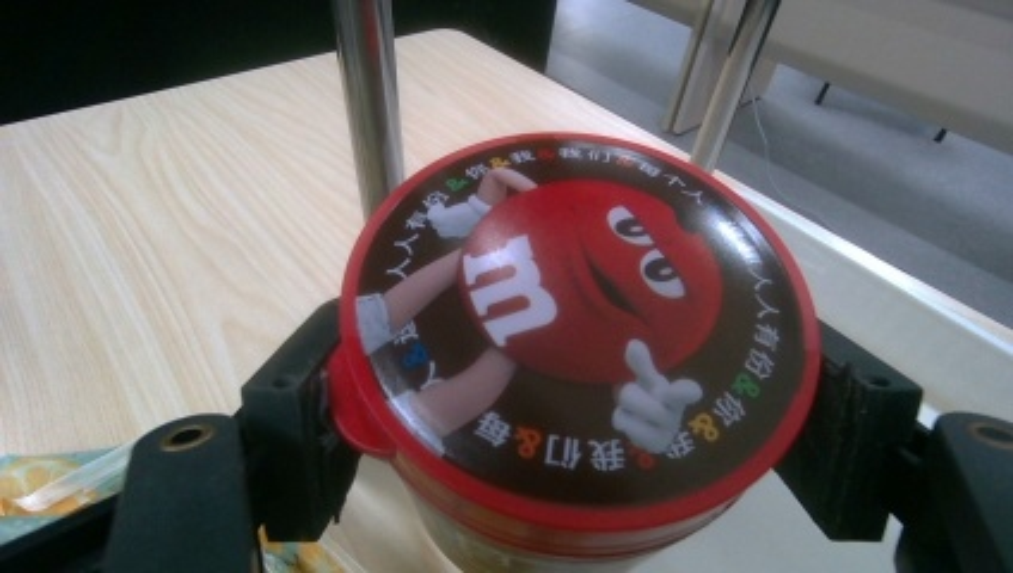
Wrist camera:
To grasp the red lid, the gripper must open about 2.5 inches.
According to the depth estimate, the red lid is 2.7 inches from the camera.
